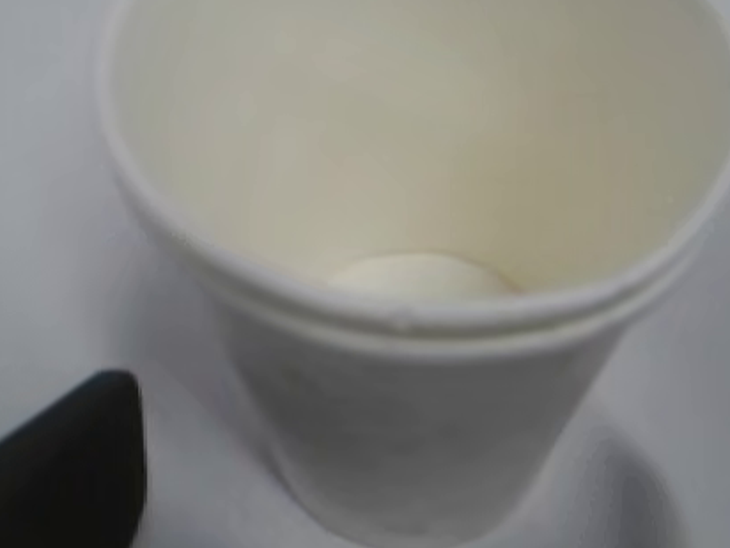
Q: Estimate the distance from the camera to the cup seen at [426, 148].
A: 6.0 in
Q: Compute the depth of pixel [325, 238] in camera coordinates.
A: 6.5 in
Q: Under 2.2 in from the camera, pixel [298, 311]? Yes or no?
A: no
